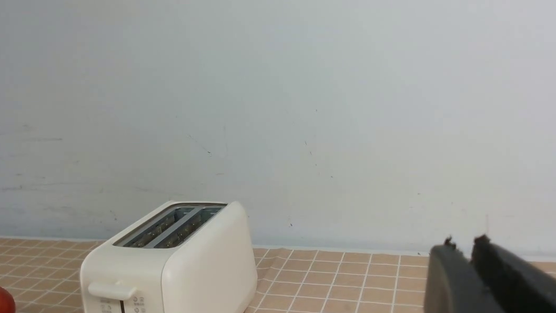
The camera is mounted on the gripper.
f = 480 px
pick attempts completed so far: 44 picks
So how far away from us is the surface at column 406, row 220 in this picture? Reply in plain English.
Its depth is about 31.9 inches.

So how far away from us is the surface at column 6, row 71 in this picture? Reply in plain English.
About 38.3 inches from the camera.

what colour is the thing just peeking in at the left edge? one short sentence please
it's red.

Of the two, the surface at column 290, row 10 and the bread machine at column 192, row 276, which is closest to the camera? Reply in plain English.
Going with the bread machine at column 192, row 276.

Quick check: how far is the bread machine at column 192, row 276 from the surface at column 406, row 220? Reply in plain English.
About 16.8 inches.

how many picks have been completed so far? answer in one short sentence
44 picks have been completed so far.

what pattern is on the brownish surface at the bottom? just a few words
a grid of light lines

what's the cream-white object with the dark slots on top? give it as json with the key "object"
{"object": "toaster"}

